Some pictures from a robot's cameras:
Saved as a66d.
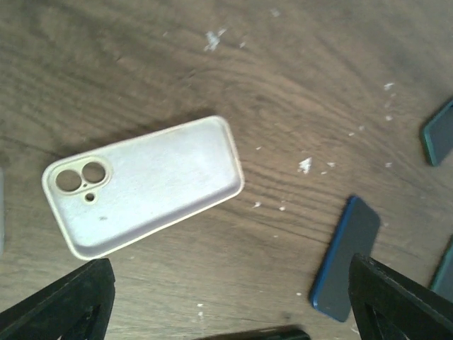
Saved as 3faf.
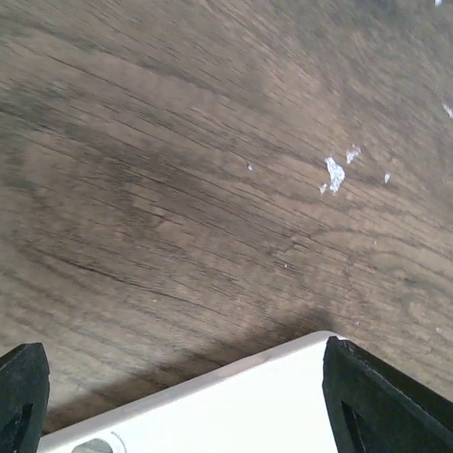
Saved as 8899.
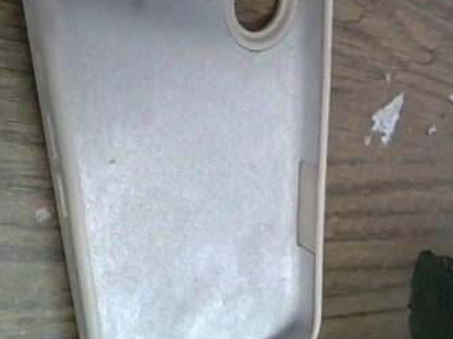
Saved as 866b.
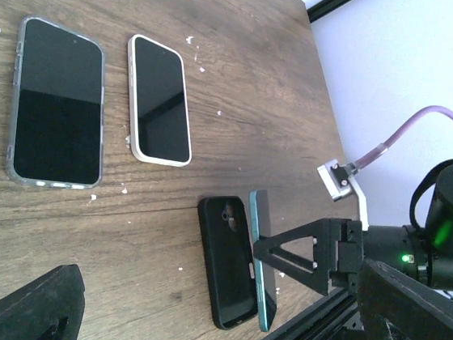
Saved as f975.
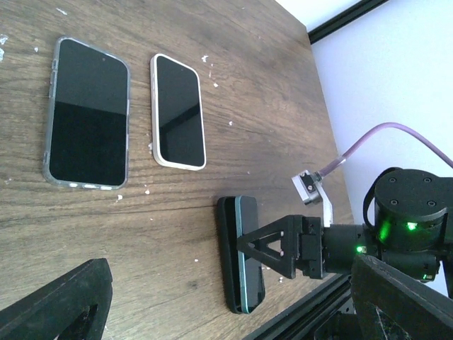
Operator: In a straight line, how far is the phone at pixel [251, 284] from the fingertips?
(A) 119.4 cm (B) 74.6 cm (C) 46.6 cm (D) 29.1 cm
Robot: D
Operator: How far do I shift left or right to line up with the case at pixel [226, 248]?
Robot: 0.4 cm to the left
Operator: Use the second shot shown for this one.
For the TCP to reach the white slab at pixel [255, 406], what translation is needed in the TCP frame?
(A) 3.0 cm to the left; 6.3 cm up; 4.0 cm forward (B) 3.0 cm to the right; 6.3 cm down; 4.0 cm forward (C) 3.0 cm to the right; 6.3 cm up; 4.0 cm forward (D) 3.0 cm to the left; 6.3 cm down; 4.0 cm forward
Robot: B
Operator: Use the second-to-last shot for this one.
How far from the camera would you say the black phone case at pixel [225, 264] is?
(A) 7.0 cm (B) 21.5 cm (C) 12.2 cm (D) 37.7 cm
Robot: D
